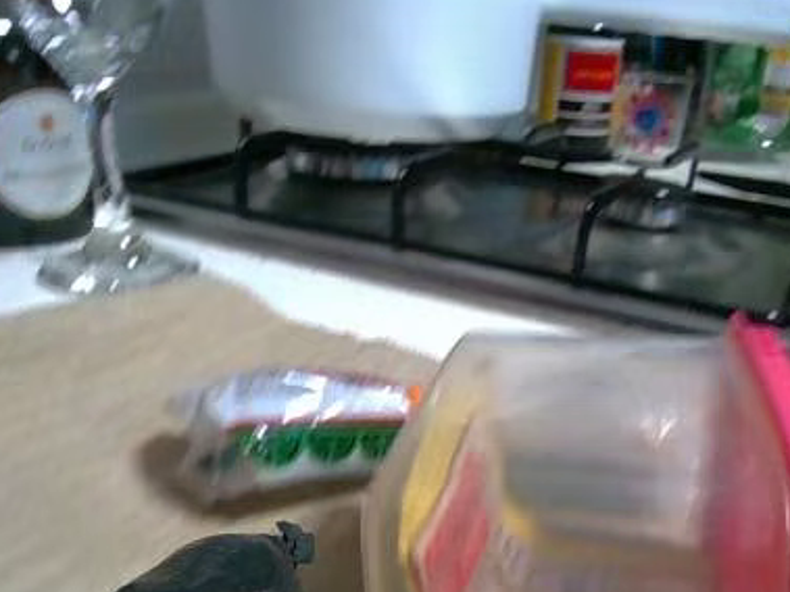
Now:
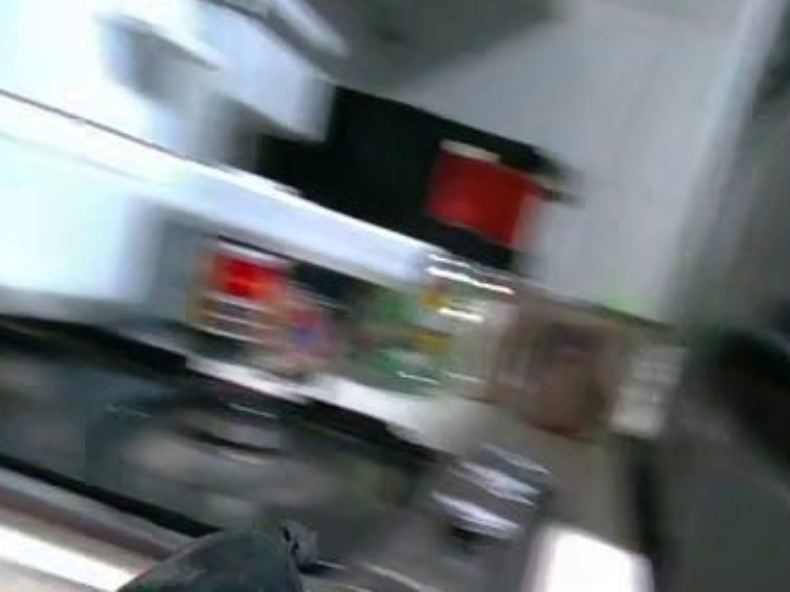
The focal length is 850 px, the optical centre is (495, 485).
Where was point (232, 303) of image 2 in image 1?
[584, 98]
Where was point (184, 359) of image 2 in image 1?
[562, 160]
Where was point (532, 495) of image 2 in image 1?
out of view
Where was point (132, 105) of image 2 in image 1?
out of view
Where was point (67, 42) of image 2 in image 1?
out of view
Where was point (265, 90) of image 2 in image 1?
out of view
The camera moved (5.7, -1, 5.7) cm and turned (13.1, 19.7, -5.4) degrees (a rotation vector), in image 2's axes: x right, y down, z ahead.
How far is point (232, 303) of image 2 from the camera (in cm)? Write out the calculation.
In image 1: (584, 98)
Lens distortion: small
With the camera's turn undone = (584, 98) rotated by (-13.1, -19.7, 5.4) degrees = (317, 307)
Disparity in x = 317 - 232 = 85 px
Pixels from centre = 317 - 495 = -178 px
Depth = (focal length · move right - pixels from centre · move ahead) / disparity = (850 · 5.7 - (-178) · 5.7) / 85 = (4845 - (-1014.6)) / 85 = 5859.6 / 85 = 68.9 cm
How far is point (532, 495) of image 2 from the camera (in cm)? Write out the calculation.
In image 1: out of view, so can't triangulate
Depth ≈ 47.9 cm
